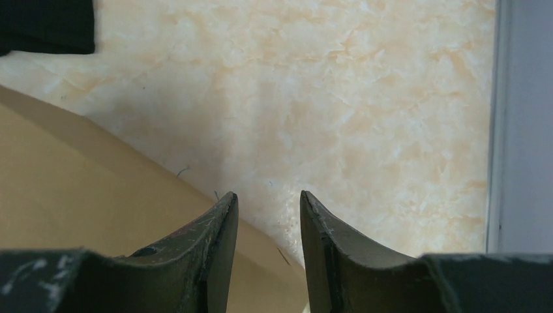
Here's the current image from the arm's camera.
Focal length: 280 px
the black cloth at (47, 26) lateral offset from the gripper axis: Left 23.9 centimeters.
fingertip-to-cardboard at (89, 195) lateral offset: Left 9.0 centimeters.
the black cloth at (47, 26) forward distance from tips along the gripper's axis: 21.8 centimeters.
